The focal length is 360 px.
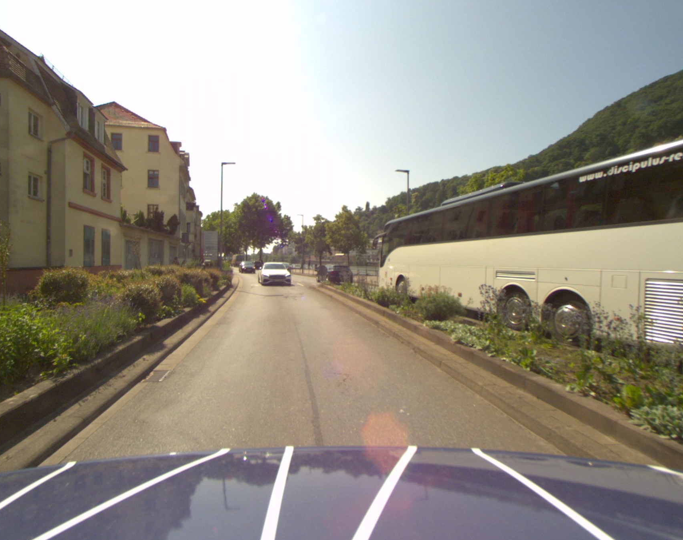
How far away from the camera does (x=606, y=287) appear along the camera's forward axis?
22.0 ft

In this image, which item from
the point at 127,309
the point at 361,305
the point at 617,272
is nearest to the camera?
the point at 127,309

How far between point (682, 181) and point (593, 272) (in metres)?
1.73

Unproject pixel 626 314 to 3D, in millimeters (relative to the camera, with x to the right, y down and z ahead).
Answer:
(4323, 685, 6381)

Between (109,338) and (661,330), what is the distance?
25.9ft

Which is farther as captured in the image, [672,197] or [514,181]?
[514,181]

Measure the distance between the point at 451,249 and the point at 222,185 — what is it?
1408cm

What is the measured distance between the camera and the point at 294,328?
8.74 metres

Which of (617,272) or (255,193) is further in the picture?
(255,193)

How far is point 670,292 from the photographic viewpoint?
5.82 m

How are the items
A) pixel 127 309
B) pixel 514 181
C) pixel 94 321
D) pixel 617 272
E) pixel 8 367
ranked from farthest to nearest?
1. pixel 514 181
2. pixel 617 272
3. pixel 127 309
4. pixel 94 321
5. pixel 8 367

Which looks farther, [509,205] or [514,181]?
[514,181]

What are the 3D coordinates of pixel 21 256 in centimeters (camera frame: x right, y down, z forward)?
(-1231, -51, 1226)

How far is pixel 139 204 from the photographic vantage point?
3329cm

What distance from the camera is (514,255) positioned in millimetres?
8754

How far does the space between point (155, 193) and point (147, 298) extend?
32.5 m

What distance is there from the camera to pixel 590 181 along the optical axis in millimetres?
7054

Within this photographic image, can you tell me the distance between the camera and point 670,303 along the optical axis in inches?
231

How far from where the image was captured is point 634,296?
6.27 m

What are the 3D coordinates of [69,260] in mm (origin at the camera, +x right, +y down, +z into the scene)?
(-12150, -426, 14544)

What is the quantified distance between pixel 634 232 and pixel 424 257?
662 centimetres

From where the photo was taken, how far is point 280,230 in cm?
7118

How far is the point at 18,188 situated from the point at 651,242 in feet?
58.7
